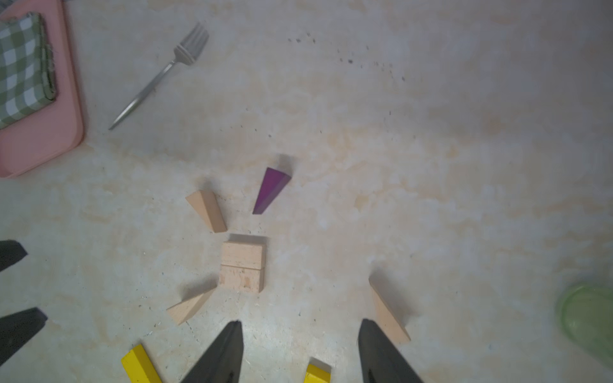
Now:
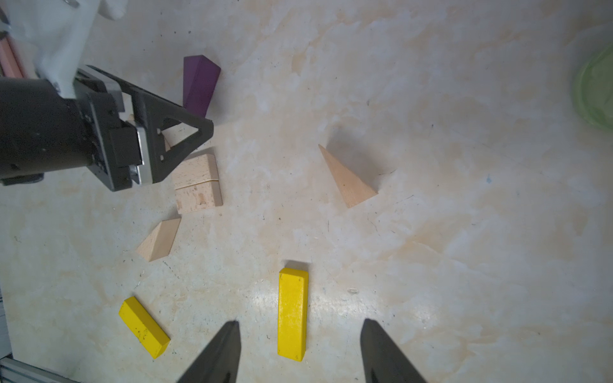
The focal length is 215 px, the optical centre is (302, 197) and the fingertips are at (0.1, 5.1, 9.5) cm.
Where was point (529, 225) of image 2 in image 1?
out of view
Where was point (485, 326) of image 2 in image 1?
out of view
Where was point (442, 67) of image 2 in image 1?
[472, 252]
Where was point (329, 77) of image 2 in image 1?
[384, 223]
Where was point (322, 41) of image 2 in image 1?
[384, 194]
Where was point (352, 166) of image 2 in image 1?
[388, 300]
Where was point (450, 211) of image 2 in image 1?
[458, 361]
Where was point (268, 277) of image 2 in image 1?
[291, 368]
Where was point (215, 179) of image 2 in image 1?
[262, 268]
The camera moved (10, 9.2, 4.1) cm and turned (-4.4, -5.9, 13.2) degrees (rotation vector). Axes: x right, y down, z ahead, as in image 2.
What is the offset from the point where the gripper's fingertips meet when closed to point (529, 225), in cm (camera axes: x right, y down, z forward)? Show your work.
Same point in image 1: out of view, so can't triangulate
Depth ~ 16.6 cm
Right of the camera ~ 17.6 cm
Down from the camera ~ 2.0 cm
From the fingertips = (right, down, depth) - fingertips = (17.6, 2.0, 16.6) - (0.1, 5.1, 9.5) = (17.5, -3.1, 7.1) cm
Would the fingertips close on that exact spot? no
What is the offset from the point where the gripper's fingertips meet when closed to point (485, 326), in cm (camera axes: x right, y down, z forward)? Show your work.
Same point in image 1: out of view, so can't triangulate
Depth ~ 18.2 cm
Right of the camera ~ 15.5 cm
Down from the camera ~ 10.2 cm
From the fingertips = (right, down, depth) - fingertips = (15.5, 10.2, 18.2) - (0.1, 5.1, 9.5) = (15.4, 5.1, 8.7) cm
Would the fingertips close on that exact spot? no
